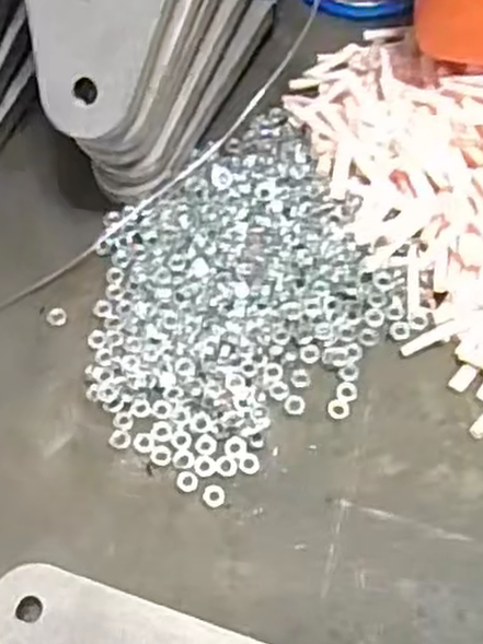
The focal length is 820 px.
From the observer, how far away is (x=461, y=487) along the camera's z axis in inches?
10.51

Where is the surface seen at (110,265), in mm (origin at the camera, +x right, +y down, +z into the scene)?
(-49, -21, 302)

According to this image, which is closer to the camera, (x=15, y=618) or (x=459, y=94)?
(x=15, y=618)

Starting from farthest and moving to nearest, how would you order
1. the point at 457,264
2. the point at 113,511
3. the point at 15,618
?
the point at 457,264, the point at 113,511, the point at 15,618

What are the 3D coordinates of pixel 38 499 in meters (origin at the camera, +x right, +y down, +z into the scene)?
(-0.067, 0.058, 0.262)

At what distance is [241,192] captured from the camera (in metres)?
0.306

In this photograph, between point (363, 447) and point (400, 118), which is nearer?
point (363, 447)

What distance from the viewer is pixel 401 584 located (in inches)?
9.90

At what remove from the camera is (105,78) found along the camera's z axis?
0.856ft

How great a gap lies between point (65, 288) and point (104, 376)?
40mm

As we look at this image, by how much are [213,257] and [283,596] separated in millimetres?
120

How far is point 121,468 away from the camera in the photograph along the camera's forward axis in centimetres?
26.8

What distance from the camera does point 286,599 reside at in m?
0.249

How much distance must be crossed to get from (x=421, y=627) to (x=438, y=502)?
0.041 meters

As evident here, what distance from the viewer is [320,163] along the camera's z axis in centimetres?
30.7

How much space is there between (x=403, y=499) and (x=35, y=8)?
193 mm

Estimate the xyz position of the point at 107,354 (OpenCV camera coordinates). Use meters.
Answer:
(-0.047, 0.012, 0.285)

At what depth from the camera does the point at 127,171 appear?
0.989 feet

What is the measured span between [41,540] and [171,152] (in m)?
0.148

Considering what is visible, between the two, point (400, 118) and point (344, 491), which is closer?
point (344, 491)

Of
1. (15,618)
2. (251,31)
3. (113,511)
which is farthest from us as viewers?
(251,31)

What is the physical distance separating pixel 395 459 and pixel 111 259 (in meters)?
0.125

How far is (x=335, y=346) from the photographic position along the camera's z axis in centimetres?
28.7
